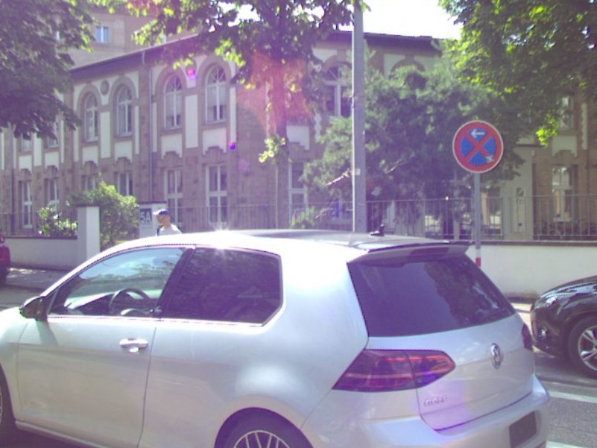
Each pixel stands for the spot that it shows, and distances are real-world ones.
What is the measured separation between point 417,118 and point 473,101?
63.2 inches

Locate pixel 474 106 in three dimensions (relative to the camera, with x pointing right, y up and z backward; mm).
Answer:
(4513, 2941, -19348)

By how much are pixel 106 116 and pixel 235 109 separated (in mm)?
7781

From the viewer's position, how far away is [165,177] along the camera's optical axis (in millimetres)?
28760

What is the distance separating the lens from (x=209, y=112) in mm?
27467

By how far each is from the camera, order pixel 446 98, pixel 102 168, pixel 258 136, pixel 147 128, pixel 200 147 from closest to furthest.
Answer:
pixel 446 98 → pixel 258 136 → pixel 200 147 → pixel 147 128 → pixel 102 168

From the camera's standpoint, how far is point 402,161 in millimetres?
19793

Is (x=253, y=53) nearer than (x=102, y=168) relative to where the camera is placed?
Yes

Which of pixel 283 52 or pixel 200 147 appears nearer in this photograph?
pixel 283 52

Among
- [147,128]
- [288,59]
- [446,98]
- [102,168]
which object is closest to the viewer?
[288,59]

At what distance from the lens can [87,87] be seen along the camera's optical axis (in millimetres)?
31809

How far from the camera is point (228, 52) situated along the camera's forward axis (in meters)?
10.4

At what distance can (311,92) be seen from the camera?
1081 centimetres

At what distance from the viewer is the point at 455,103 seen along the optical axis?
66.1 ft

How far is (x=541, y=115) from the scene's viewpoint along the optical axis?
78.8 ft

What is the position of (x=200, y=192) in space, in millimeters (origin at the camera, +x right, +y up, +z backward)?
(-3605, 1111, -27136)

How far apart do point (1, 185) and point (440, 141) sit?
990 inches

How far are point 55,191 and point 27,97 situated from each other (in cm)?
1425

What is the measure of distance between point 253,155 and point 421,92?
707 centimetres

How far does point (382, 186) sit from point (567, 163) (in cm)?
1439

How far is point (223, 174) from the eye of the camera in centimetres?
2733

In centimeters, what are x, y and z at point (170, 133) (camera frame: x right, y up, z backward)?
(-494, 339, -2825)
